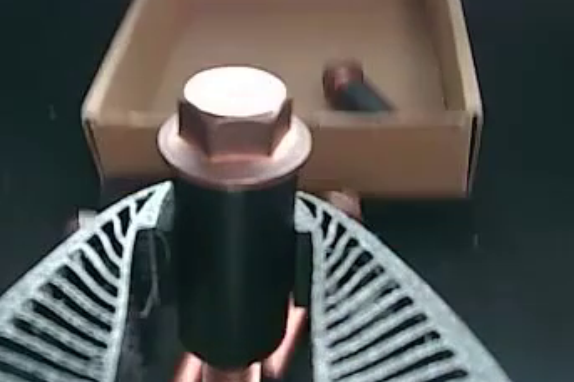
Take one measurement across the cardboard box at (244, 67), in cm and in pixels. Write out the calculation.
Physical span ≈ 16.2 cm
Endpoints: (101, 67), (474, 67)
Span in the image = 474 - 101 = 373 px
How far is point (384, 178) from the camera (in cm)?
30.3
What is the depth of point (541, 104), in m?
0.36
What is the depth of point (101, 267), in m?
0.11
